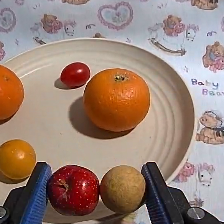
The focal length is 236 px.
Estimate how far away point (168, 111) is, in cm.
18.8
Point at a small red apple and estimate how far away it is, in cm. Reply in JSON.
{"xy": [73, 190], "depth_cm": 10.1}
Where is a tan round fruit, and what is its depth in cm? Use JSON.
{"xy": [122, 188], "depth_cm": 9.8}
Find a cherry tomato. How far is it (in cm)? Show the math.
Position in the image: (74, 74)
Edge pixels: (60, 82), (89, 68)
Apparent size = sqrt((89 - 60)^2 + (82 - 68)^2) = 32 px
True size ≈ 3.0 cm
Distance = focal length * true size / apparent size = 236 * 3.0 / 32 = 22.1 cm
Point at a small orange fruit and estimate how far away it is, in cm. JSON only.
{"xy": [16, 158], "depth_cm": 14.5}
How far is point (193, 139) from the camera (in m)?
0.143
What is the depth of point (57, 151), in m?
0.174
